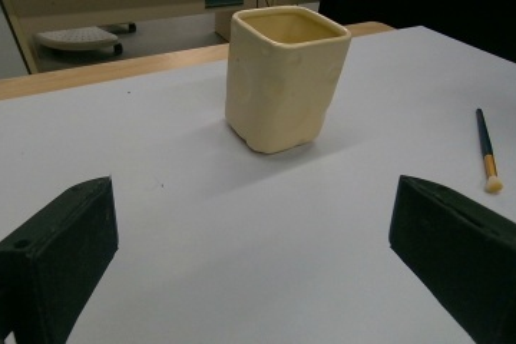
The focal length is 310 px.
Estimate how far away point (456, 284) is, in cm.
7.2
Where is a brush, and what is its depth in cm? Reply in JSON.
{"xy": [488, 152], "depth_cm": 31.6}
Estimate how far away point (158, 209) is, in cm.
24.7
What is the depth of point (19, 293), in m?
0.060
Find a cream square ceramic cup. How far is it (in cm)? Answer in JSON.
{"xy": [285, 76], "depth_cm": 23.7}
